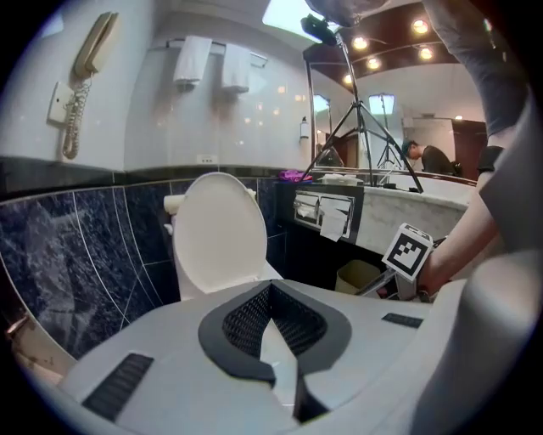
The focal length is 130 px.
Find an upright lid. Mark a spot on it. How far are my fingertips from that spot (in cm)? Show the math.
Where the fingertips would meet: at (277, 274), depth ≈ 11.0 cm
Upright lid: at (215, 225), depth ≈ 45.5 cm
Forward = object depth - fingertip depth = 45.5 - 11.0 = 34.5 cm
Right of the fingertips ≈ -20.3 cm
Down from the fingertips ≈ -1.7 cm
Distance = √(forward² + right² + down²) = √(34.5² + (-20.3)² + (-1.7)²) = 40.1 cm
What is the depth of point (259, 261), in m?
0.531
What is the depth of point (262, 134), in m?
0.689
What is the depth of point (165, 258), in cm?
55.1
